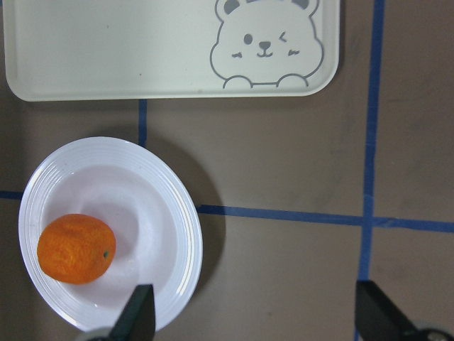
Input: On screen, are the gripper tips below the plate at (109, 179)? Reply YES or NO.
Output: YES
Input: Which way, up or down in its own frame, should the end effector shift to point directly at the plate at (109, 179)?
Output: up
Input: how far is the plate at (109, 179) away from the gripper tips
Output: about 25.8 centimeters
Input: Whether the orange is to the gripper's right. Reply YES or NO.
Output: NO
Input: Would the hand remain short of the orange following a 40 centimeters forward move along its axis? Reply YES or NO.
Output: NO
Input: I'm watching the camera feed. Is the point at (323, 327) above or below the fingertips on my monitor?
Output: below
